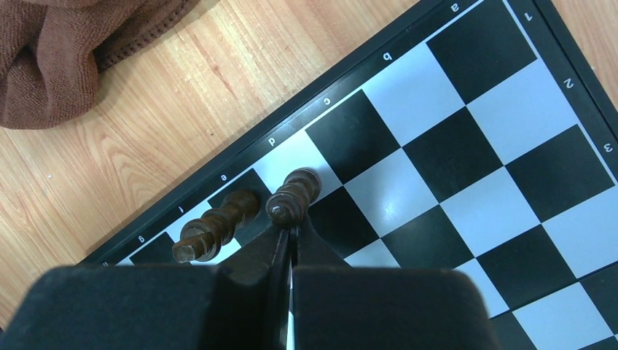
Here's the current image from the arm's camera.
<question>Estimate the distance from the camera to the board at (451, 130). Roughly is fine. Don't use digits.</question>
<answer>Five inches</answer>
<question>If I wanted my jaws lined up with the board, how far would I slide sideways? Roughly is fine. Don't use digits.</question>
<answer>Three inches to the right</answer>
<question>Left or right: which way must the jaws travel to line up with the brown cloth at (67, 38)?</question>
<answer>Left</answer>
<question>Along the tool's pointing axis, how far past the tip is the brown cloth? Roughly is fine. Don't use digits.</question>
<answer>Two inches</answer>
